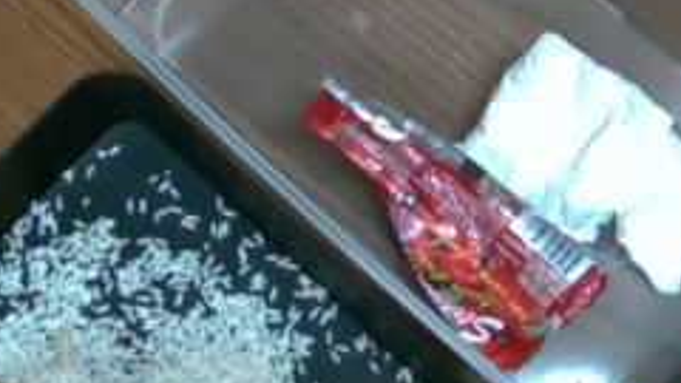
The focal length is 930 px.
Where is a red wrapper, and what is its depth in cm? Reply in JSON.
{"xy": [509, 276], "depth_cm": 36.3}
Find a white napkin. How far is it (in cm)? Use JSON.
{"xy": [571, 140], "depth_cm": 37.2}
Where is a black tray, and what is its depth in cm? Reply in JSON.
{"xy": [106, 103], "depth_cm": 41.4}
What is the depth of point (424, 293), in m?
0.386
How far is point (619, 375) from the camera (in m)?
0.391
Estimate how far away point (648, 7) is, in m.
0.397
